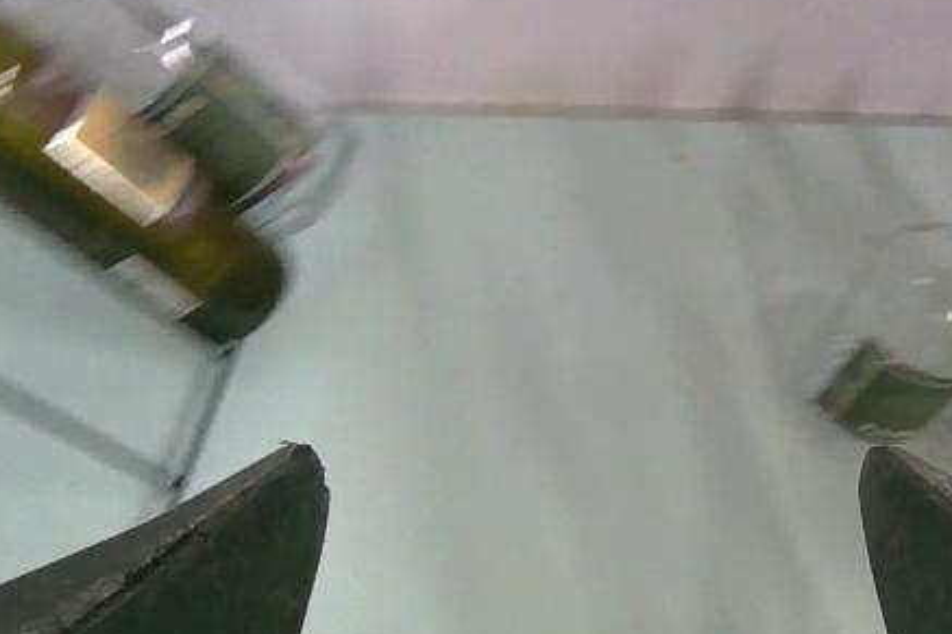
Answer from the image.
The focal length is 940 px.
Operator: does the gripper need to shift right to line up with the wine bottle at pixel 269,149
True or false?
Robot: false
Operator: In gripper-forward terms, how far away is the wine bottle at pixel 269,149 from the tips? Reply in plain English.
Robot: The forward distance from the fingertips along the gripper's axis to the wine bottle at pixel 269,149 is 346 millimetres.
